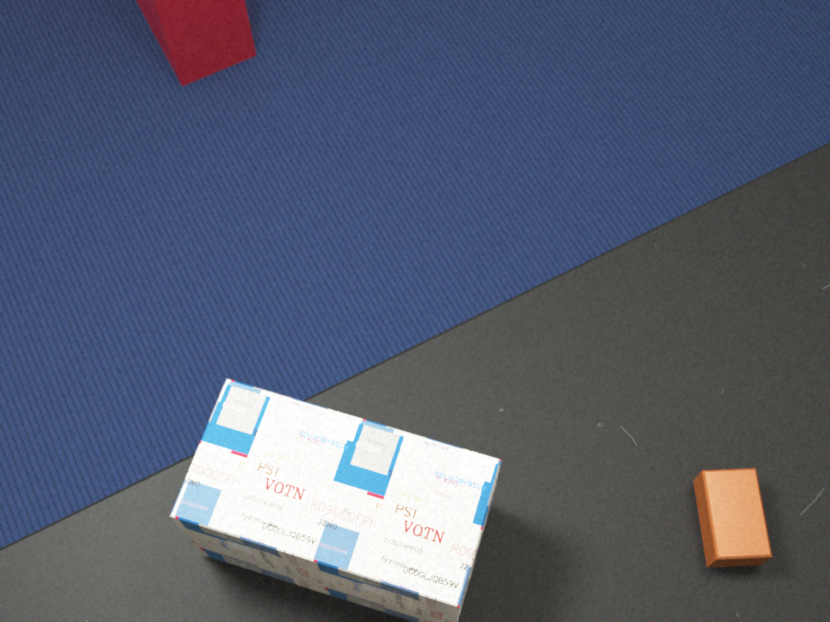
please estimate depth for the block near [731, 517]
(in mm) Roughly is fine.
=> 503 mm, roughly.
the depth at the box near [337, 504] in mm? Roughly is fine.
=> Close to 449 mm.
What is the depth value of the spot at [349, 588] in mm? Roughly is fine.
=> The depth is 473 mm.
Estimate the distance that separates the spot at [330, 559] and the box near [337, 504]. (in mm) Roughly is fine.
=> About 23 mm.
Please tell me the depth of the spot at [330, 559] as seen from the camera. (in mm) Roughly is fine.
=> Around 439 mm.
